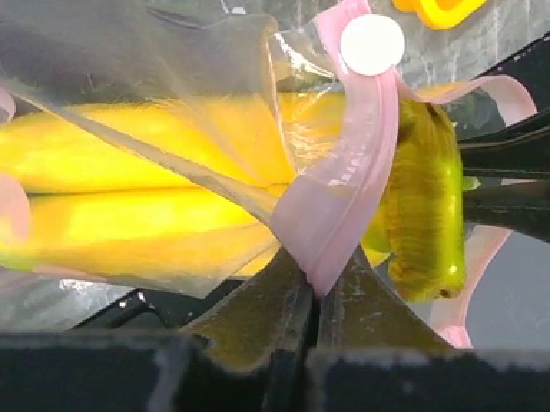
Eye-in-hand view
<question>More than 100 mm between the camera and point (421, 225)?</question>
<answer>yes</answer>
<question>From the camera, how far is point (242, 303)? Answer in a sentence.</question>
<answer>The camera is 94 mm from point (242, 303).</answer>
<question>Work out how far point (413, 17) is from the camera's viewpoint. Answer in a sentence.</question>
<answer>It's 463 mm away.</answer>
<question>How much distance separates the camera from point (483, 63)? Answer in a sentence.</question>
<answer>I'd estimate 495 mm.</answer>
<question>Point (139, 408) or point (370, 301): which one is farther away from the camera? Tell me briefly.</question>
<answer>Farther: point (370, 301)</answer>
